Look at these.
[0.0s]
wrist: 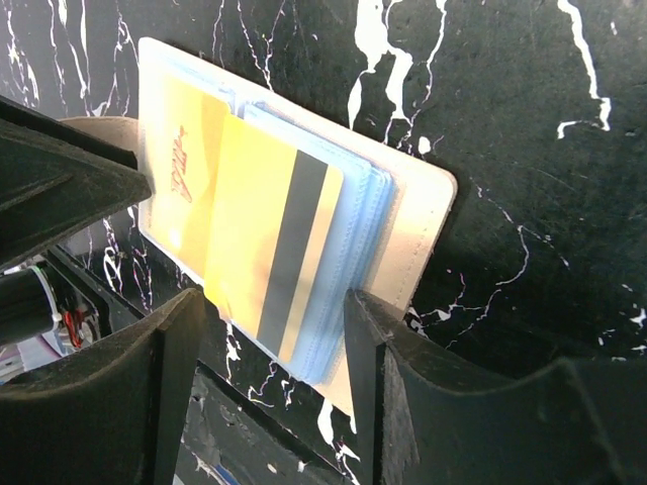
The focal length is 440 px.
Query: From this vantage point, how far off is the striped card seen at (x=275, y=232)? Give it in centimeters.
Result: 16.3 cm
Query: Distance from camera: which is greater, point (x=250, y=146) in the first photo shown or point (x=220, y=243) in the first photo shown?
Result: point (x=220, y=243) in the first photo shown
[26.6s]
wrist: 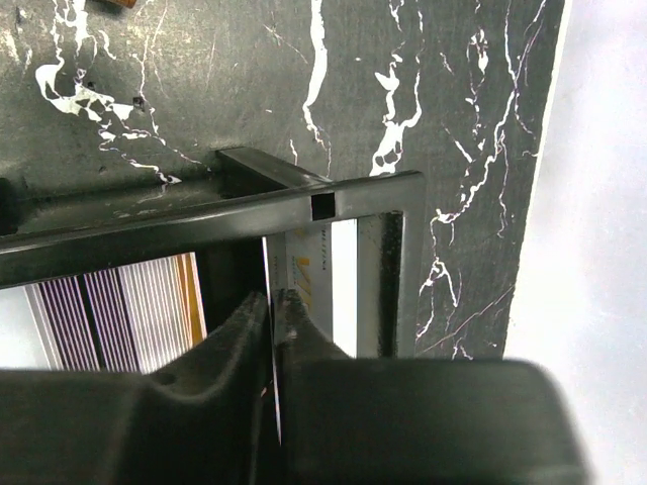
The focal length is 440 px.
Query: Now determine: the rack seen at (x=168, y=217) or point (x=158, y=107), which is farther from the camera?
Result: point (x=158, y=107)
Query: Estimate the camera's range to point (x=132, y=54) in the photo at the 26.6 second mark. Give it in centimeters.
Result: 14.9 cm
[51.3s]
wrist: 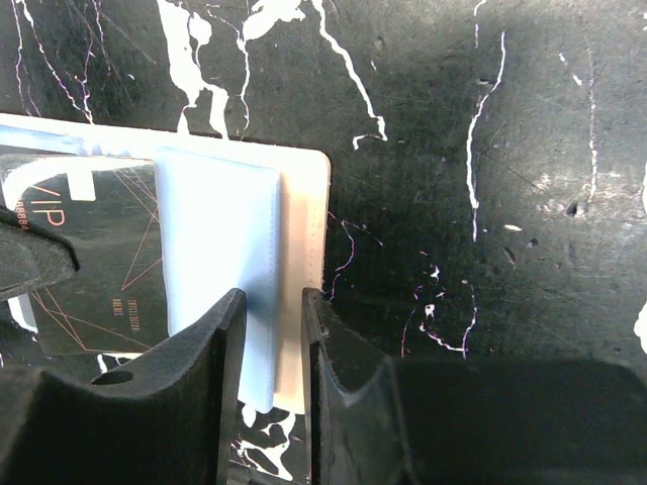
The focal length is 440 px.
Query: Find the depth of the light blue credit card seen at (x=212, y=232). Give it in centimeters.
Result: 15.0 cm
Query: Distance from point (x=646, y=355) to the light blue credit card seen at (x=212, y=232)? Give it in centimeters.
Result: 13.6 cm
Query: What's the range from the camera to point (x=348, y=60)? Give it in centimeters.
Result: 12.0 cm
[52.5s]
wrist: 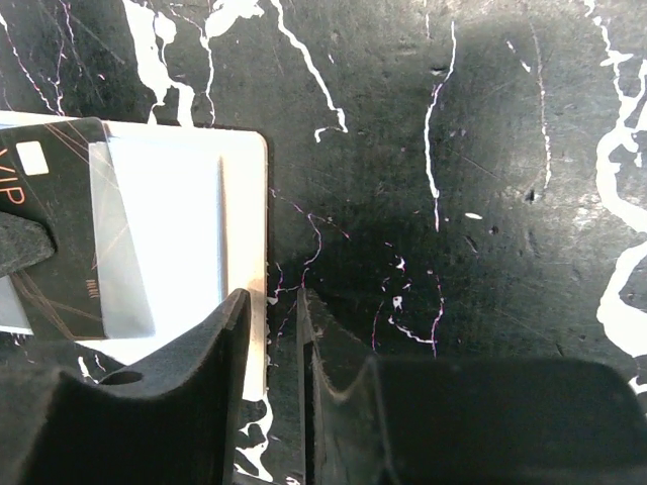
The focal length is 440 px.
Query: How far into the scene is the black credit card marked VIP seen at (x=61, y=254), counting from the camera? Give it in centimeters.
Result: 15.7 cm
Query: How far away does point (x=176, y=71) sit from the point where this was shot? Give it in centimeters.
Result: 13.5 cm
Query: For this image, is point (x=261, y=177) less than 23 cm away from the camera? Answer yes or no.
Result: yes
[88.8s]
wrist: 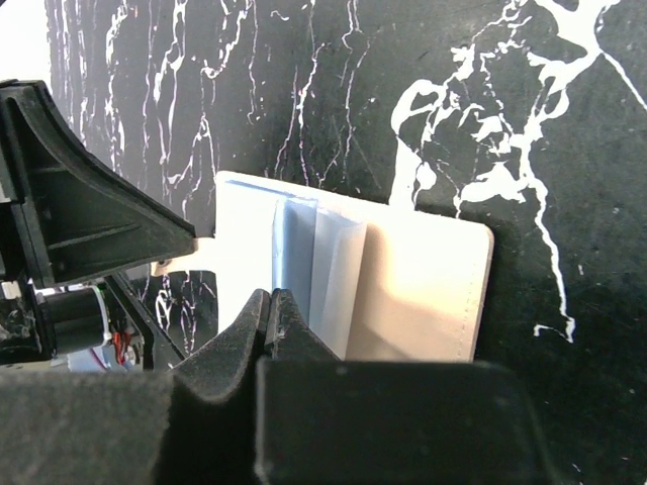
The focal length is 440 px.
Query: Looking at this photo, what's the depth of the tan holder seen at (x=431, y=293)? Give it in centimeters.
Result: 14.9 cm
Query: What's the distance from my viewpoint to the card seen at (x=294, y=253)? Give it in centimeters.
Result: 17.1 cm
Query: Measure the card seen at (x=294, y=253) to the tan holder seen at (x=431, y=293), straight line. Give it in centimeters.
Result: 5.4 cm
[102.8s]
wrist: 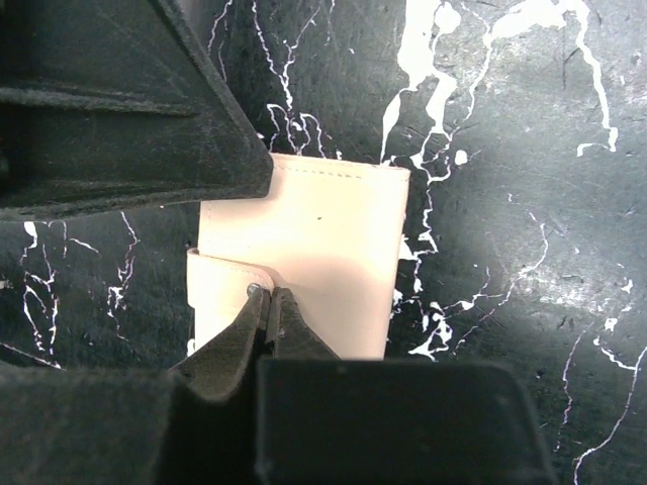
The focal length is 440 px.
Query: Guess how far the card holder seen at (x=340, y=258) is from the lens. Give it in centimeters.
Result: 15.1 cm
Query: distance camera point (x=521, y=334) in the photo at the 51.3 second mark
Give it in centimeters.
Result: 13.7 cm
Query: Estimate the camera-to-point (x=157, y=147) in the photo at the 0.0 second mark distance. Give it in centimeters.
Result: 20.2 cm
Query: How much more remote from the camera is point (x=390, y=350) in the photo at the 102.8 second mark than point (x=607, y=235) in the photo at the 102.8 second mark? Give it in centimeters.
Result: 2.7 cm
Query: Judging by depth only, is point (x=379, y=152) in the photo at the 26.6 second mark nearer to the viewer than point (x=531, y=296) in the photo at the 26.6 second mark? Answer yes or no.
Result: yes
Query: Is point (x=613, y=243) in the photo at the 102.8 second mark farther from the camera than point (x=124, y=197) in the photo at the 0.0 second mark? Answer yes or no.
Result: no
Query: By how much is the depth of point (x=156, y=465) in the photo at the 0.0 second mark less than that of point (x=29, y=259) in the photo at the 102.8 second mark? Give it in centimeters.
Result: 11.5 cm
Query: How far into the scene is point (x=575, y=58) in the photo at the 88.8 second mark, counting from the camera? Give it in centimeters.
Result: 11.3 cm
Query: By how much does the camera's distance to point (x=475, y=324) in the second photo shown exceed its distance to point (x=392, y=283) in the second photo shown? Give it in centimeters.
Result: 14.8 cm
